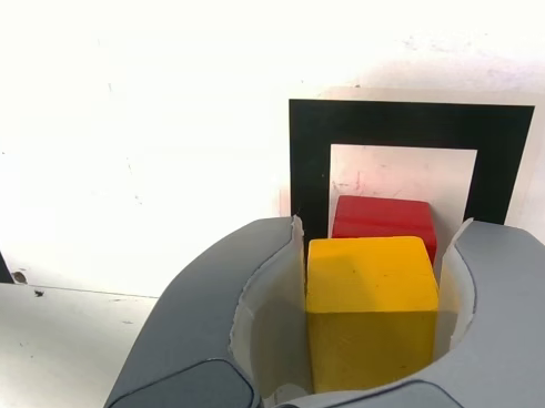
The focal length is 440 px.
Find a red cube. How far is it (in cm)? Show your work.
Position in the image: (384, 214)
Edges: (336, 208), (435, 234)
Span in pixels = sqrt((435 - 336)^2 + (234 - 208)^2) = 102 px
Real span: about 4.3 cm
Distance from the camera = focal length * real span / span in pixels = 440 * 4.3 / 102 = 18.5 cm
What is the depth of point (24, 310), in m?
0.27
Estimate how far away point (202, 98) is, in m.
0.18
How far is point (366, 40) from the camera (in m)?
0.16
